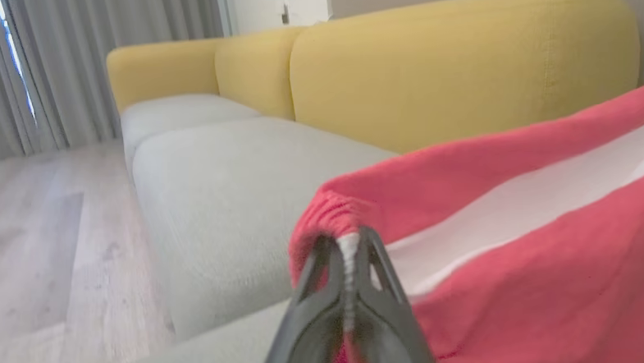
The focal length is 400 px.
depth reading for the spot at 442,174 (meters):
0.128
estimated depth of the spot at 512,180 (meters):
0.140
the spot at 76,241 observed depth (meters):
1.496
the spot at 291,167 depth from viewpoint (meters):
0.854
